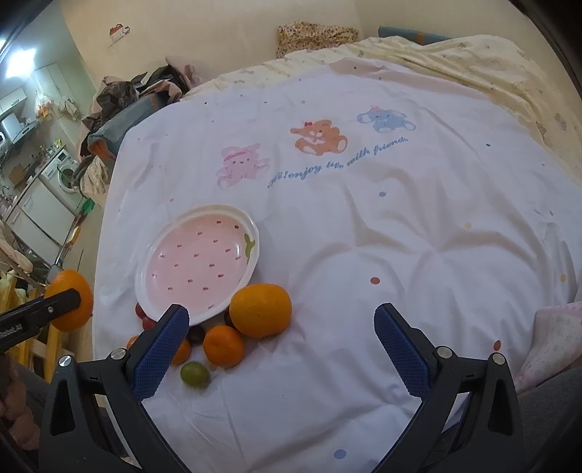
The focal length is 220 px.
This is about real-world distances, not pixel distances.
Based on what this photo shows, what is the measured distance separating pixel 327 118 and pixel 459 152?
29.8cm

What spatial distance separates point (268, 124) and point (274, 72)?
1.972 ft

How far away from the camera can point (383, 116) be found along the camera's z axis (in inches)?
15.74

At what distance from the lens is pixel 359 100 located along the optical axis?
47.0 cm

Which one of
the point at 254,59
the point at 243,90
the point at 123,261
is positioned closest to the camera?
the point at 123,261

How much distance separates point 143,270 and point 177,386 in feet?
0.590

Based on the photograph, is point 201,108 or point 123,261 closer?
point 123,261

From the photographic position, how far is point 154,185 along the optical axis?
0.455m

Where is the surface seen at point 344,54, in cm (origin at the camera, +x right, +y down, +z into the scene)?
(31.3, -94.7, 80.1)

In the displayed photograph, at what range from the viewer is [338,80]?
0.587 m

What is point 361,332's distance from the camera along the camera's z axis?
187mm

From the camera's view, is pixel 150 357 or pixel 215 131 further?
pixel 215 131

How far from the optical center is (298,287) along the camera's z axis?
0.808 ft

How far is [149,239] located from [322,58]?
106.2 cm

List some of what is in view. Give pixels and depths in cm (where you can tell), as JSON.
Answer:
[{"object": "bright ceiling light", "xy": [20, 60]}, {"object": "white bedsheet", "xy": [364, 255], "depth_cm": 24.5}]

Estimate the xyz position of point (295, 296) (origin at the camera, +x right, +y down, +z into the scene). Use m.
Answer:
(0.014, 0.059, 0.241)

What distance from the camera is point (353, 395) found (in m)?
0.153

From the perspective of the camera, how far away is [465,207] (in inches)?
8.71
